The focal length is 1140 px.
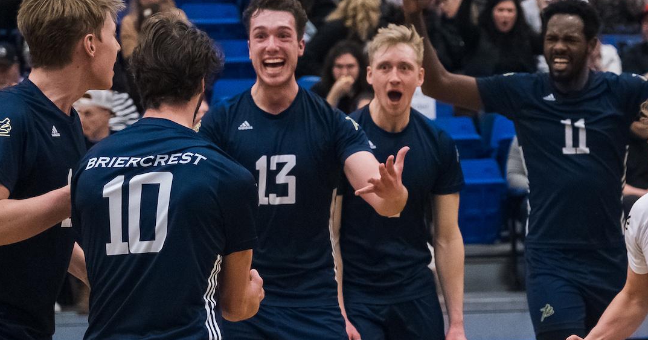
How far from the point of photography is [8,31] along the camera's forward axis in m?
11.3

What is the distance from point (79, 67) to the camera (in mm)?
3812

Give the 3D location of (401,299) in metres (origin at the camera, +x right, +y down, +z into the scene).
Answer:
(0.36, 0.61, 5.35)

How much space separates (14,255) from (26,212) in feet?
1.22

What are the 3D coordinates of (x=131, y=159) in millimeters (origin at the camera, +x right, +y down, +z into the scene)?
(-558, -30, 3331)

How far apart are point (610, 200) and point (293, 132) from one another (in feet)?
5.97

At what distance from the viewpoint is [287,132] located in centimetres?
485

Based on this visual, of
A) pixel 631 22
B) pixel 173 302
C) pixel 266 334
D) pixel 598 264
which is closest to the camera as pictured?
pixel 173 302

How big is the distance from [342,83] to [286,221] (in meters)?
4.50

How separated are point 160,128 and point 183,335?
24.3 inches

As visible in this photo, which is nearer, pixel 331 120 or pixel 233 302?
pixel 233 302

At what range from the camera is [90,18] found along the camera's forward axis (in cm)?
374

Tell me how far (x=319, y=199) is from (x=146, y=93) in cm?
145

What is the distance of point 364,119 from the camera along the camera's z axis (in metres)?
5.65

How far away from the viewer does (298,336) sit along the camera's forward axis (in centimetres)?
471

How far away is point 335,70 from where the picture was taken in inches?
370

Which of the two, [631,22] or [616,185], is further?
[631,22]

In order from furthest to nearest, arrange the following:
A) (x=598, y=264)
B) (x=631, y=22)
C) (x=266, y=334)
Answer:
1. (x=631, y=22)
2. (x=598, y=264)
3. (x=266, y=334)

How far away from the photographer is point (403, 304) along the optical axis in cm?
535

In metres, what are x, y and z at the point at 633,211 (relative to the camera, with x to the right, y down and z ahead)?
(1.22, 0.16, 4.44)

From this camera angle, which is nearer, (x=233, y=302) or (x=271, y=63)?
(x=233, y=302)

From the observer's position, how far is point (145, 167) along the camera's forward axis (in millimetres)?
3320

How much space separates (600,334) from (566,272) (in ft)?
3.96
